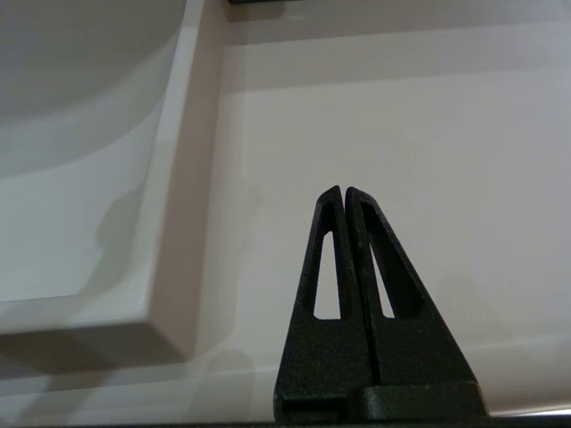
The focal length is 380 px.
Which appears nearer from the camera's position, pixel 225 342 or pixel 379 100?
pixel 225 342

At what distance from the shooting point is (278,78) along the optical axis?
1.191ft

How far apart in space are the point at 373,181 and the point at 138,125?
0.235 meters

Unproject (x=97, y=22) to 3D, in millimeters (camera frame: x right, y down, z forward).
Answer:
(-181, -185, 385)

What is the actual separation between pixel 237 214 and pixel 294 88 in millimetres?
143

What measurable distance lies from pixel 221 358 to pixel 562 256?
0.722ft

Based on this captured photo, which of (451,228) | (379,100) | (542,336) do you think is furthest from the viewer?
(379,100)

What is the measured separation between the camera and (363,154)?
29.9 cm

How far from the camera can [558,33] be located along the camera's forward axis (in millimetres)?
355

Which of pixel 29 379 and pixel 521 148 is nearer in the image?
pixel 29 379

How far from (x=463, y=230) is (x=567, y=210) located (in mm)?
76

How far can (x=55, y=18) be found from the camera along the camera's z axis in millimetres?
384

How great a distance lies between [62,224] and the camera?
0.334 m

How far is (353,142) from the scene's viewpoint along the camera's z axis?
307 millimetres

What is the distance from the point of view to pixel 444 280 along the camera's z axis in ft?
0.757

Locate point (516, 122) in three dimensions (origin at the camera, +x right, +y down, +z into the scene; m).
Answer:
(0.190, -0.076, 0.297)

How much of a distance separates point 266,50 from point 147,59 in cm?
12.3

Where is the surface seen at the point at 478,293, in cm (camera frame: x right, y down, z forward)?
(11.8, 4.9, 22.3)

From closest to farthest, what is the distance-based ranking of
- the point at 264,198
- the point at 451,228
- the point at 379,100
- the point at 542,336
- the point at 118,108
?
the point at 542,336, the point at 451,228, the point at 264,198, the point at 379,100, the point at 118,108

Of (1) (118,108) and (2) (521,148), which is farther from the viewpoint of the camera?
(1) (118,108)

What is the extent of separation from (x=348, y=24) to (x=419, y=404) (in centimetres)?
41.4

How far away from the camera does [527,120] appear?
298 mm

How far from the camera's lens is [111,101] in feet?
1.380
